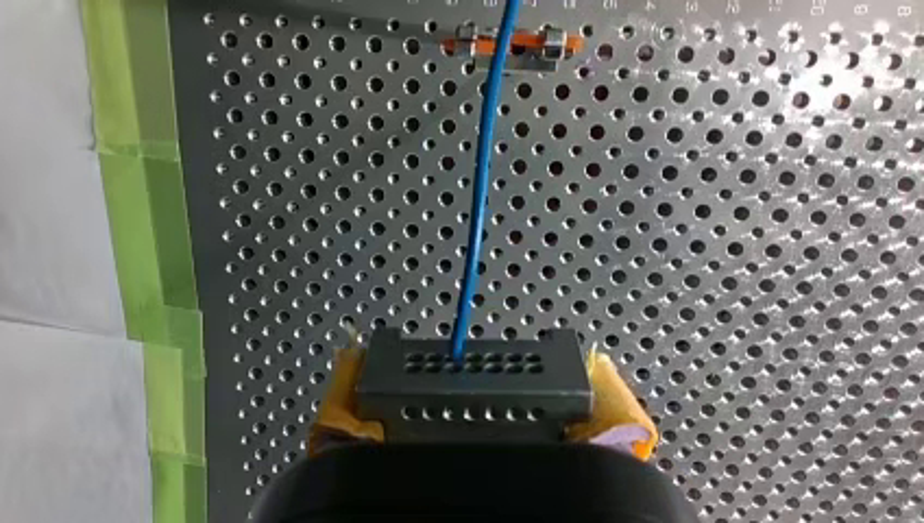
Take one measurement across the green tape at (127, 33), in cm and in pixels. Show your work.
True size ≈ 4.8 cm
Edge pixels: (116, 264), (190, 256)
Apparent size = √((190 − 116)² + (264 − 256)²) = 74 px
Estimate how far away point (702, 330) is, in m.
0.381
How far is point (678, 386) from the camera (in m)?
0.392
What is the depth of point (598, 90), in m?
0.348
